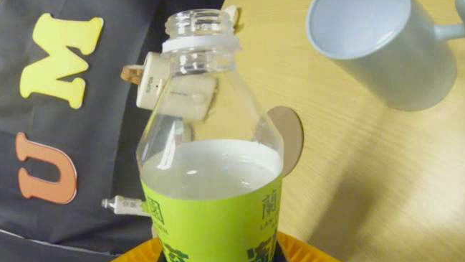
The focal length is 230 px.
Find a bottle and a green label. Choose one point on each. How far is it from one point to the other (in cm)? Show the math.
Bottle: at (211, 142), depth ≈ 8.2 cm
Green label: at (218, 232), depth ≈ 8.3 cm
Difference across the image ≈ 4.0 cm
Depth difference = 8.3 − 8.2 = 0.1 cm
Straight-line distance = √(difference across the image² + depth difference²) = √(4.0² + 0.1²) = 4.0 cm
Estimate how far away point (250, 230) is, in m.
0.086
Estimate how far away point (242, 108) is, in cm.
8.9
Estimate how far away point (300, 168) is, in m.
0.253
